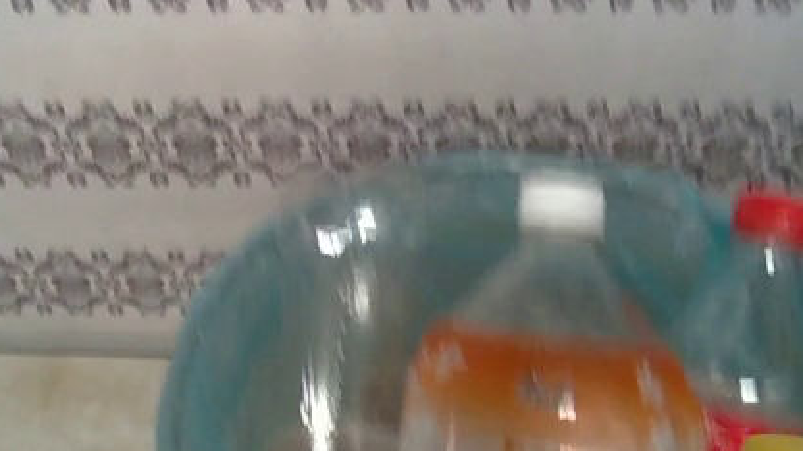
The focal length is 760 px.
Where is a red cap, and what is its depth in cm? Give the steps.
Location: (765, 214)
Opposite edges: (772, 239), (781, 193)
Span in pixels = √((781 − 772)² + (239 − 193)²) = 47 px
True span ≈ 1.8 cm
Depth = focal length × true span ÷ span in pixels = 760 × 1.8 ÷ 47 = 29.1 cm
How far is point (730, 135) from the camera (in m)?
0.499
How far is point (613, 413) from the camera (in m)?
0.233
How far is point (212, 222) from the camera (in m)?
0.560
